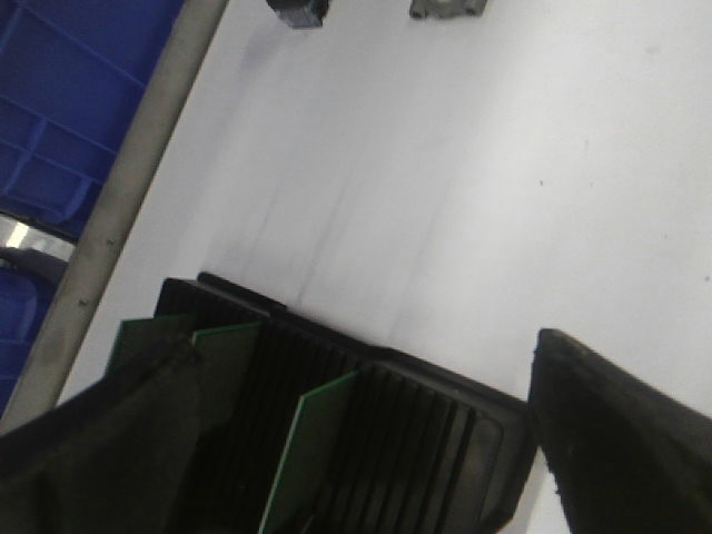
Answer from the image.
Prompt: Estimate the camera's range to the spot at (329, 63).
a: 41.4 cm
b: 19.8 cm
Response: a

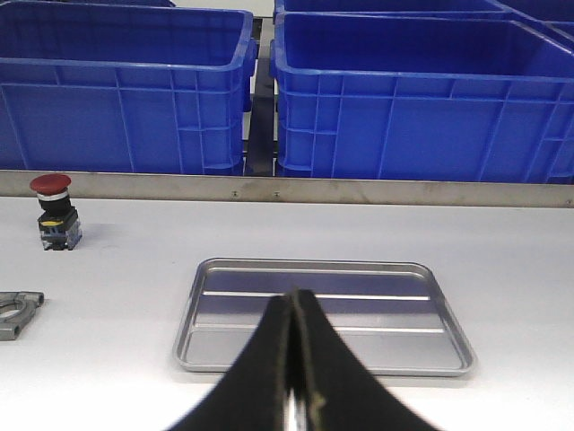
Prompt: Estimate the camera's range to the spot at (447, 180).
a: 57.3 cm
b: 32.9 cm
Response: a

